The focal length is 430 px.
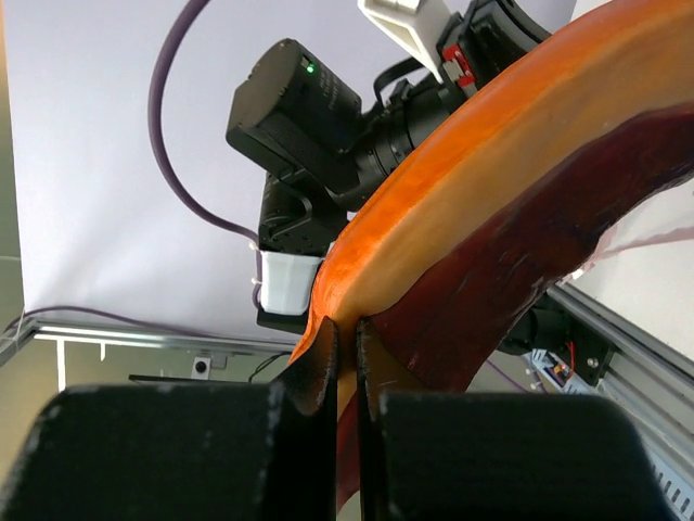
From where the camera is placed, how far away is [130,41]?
2.160 feet

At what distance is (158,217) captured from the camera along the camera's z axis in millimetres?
756

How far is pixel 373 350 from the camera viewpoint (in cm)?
9.5

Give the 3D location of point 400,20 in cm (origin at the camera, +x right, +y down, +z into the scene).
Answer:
(2.2, -11.0, 19.1)

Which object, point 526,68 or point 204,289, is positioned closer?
point 526,68

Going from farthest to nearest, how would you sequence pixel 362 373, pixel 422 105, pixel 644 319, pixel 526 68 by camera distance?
pixel 644 319 → pixel 422 105 → pixel 526 68 → pixel 362 373

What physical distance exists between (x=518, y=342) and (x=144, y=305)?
0.67 metres

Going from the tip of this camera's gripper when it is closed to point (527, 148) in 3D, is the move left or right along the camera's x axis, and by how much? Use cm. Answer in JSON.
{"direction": "right", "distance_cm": 4.5}

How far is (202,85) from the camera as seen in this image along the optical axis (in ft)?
2.31

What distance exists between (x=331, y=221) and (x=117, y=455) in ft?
0.96

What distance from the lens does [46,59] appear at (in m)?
0.65

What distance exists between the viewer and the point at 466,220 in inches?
4.45

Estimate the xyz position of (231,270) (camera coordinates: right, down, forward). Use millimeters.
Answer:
(-230, 15, 809)

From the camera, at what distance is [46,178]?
0.71 m

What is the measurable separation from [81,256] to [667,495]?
3.029 ft

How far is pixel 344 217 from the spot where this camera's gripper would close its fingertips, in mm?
179

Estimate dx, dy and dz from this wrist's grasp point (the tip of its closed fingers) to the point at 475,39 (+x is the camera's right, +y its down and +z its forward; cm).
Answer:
(5.9, -12.1, 4.7)

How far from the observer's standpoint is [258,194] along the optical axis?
779 millimetres

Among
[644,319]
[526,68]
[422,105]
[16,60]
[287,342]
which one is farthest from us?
[287,342]

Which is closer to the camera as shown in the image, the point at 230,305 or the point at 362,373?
the point at 362,373

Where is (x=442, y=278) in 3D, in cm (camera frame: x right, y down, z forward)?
(2.6, 0.4, 12.2)

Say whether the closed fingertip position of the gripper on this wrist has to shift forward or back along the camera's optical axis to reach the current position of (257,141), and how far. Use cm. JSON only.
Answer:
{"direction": "forward", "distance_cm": 10.5}

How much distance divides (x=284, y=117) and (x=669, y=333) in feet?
1.66

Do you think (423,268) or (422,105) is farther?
(422,105)

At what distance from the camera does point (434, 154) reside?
10.9cm

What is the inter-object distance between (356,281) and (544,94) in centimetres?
6.5

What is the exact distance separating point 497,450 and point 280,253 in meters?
0.35
